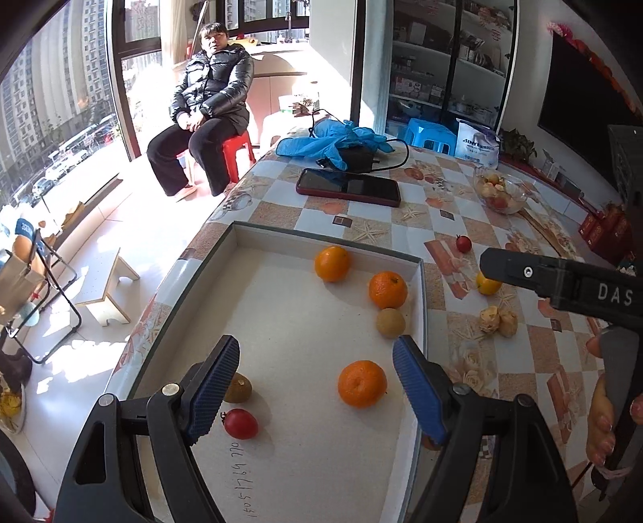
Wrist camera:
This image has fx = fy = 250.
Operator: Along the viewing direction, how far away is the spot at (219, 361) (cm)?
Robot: That's 8.9cm.
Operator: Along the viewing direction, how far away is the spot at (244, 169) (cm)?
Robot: That's 150.2cm.
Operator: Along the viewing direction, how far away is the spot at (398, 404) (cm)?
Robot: That's 17.0cm.
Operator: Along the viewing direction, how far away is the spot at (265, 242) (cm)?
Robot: That's 26.5cm.
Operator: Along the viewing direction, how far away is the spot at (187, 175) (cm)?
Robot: That's 133.6cm.
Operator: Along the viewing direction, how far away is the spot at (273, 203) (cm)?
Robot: That's 33.8cm.
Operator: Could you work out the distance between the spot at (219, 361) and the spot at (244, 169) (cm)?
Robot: Best guess: 165.2cm.
